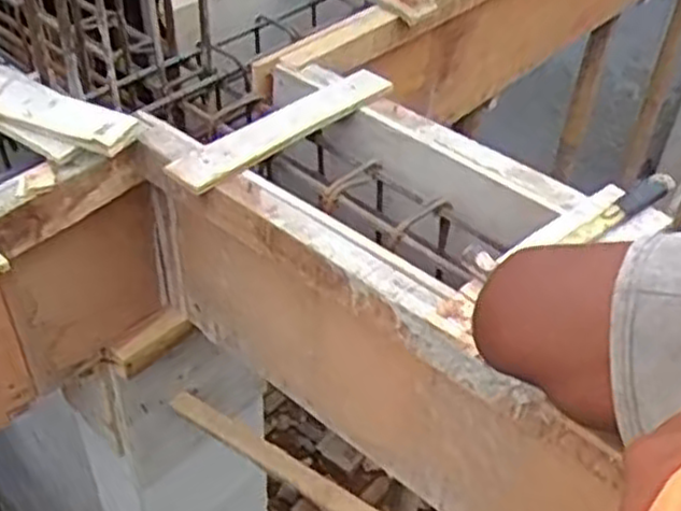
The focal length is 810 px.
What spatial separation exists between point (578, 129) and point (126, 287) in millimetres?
1664

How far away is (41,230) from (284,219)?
27.4 cm

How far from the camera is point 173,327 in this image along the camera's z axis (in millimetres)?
1178

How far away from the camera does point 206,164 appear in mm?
911

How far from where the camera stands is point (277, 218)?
0.874m

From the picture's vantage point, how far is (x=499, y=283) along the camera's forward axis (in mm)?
646

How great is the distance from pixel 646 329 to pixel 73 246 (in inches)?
26.40

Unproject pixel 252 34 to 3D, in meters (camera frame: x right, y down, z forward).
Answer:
(-0.138, -0.346, 1.263)

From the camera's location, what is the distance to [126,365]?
44.72 inches

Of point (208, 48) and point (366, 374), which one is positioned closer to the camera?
point (366, 374)

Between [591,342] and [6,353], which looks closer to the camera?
[591,342]

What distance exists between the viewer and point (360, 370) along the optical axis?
0.964 metres

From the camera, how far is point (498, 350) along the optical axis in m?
0.641

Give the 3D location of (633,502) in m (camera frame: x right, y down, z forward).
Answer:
(0.125, 0.106, 0.353)

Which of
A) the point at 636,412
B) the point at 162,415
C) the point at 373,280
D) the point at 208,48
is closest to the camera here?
the point at 636,412

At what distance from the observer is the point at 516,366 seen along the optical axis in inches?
24.89

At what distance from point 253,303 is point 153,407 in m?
0.358

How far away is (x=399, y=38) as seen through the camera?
1.275 metres

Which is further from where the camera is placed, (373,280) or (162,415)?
(162,415)

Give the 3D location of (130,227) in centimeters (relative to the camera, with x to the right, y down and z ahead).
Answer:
(-27.6, -3.7, 106.3)

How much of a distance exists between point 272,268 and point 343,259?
0.413 ft

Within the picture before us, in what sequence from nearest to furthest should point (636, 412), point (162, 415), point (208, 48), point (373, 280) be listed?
point (636, 412) < point (373, 280) < point (208, 48) < point (162, 415)

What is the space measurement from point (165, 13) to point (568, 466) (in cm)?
82.7
